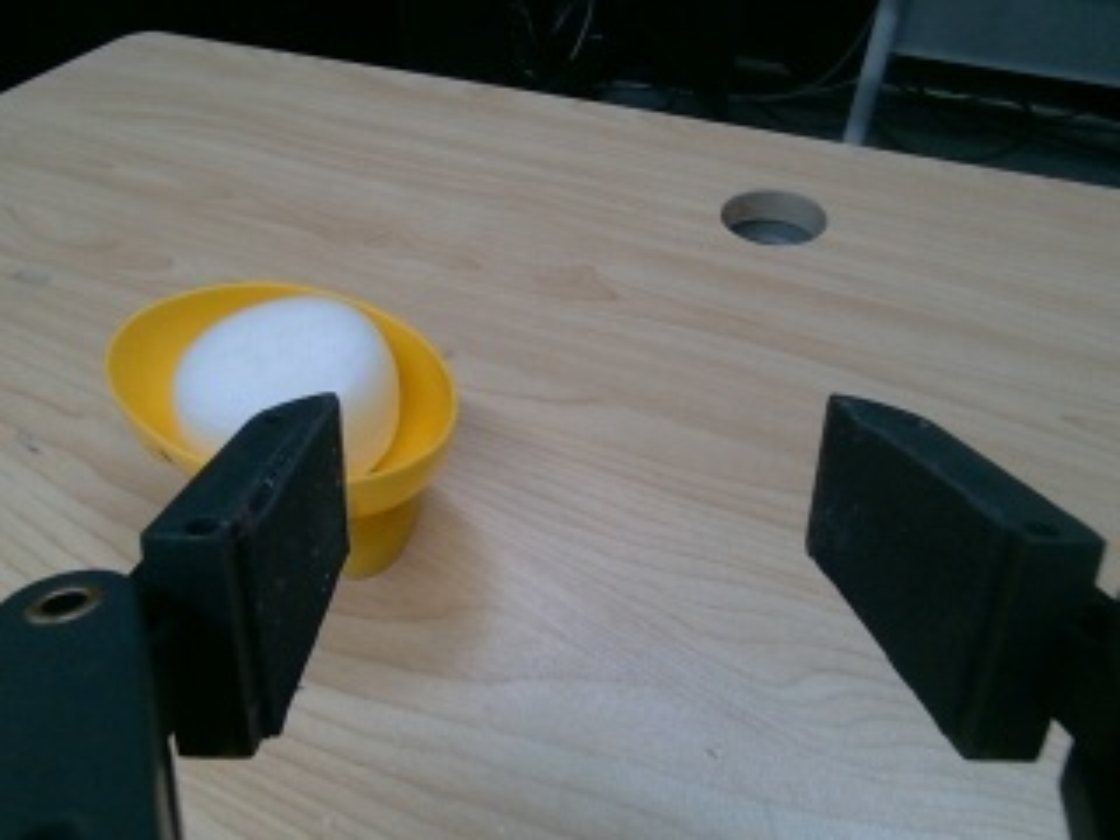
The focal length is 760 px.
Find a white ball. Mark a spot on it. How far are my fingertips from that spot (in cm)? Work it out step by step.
Where the fingertips would meet: at (577, 464), depth ≈ 11.2 cm
White ball: at (299, 348), depth ≈ 22.3 cm
Ahead = object depth − fingertip depth = 22.3 − 11.2 = 11.1 cm
Right of the fingertips ≈ -7.2 cm
Down from the fingertips ≈ -2.7 cm
Total distance = √(ahead² + right² + down²) = √(11.1² + (-7.2)² + (-2.7)²) = 13.5 cm
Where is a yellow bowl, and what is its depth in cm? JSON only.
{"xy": [159, 330], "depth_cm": 25.8}
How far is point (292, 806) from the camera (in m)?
0.198
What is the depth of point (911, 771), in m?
0.193
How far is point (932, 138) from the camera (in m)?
1.761
